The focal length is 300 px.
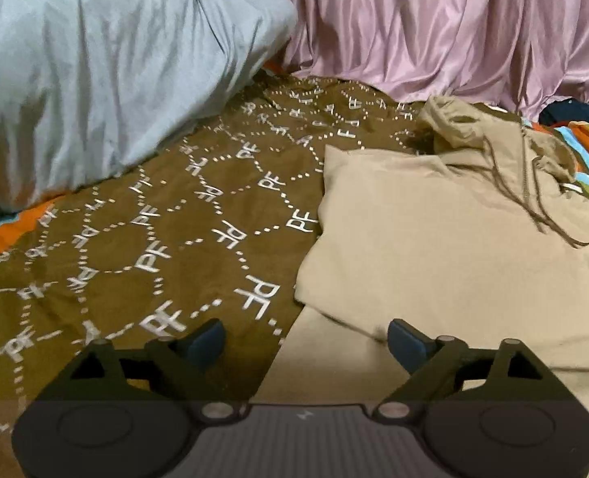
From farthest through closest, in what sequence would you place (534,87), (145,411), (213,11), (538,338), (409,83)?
(534,87) > (409,83) > (213,11) > (538,338) > (145,411)

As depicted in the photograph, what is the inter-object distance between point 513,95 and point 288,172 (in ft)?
3.46

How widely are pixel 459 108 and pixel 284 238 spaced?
0.31 metres

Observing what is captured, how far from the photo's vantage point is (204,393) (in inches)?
2.67

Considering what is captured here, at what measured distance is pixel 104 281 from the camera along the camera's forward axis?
21.7 centimetres

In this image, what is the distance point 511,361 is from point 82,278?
11.56 inches

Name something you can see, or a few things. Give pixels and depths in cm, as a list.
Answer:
- grey-blue pillow (100, 71): 29.8 cm
- jacket (444, 245): 23.1 cm
- brown bedspread (161, 228): 27.0 cm

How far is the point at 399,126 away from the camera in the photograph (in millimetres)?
480

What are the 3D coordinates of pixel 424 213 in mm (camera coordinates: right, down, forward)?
(120, -24, 263)

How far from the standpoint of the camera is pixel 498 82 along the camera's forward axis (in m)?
0.78

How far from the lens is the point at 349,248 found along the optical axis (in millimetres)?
221

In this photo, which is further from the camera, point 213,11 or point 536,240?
point 213,11

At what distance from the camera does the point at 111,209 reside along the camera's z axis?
0.981ft

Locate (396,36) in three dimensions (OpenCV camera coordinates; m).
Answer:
(0.273, -0.565, 0.667)

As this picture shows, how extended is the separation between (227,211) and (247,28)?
1.287ft

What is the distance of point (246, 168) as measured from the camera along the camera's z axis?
13.82 inches

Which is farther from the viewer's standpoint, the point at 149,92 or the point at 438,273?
the point at 149,92

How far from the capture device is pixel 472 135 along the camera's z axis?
310 mm
